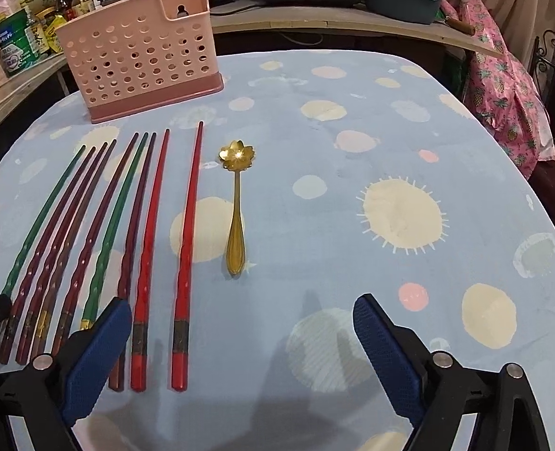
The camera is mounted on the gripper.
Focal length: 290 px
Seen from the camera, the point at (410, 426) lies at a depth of 0.11m.
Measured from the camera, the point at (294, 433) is 0.11m away.
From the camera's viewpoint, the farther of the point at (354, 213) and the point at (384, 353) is the point at (354, 213).
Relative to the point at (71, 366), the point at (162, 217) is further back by 0.14m.
